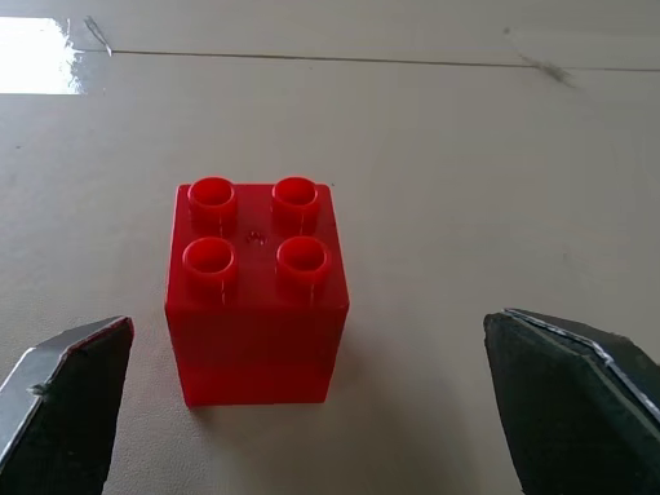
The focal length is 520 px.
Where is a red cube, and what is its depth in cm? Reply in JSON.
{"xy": [255, 292], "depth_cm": 10.0}
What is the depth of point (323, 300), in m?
0.099
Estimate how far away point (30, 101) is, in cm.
19.1
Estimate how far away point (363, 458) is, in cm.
11.3
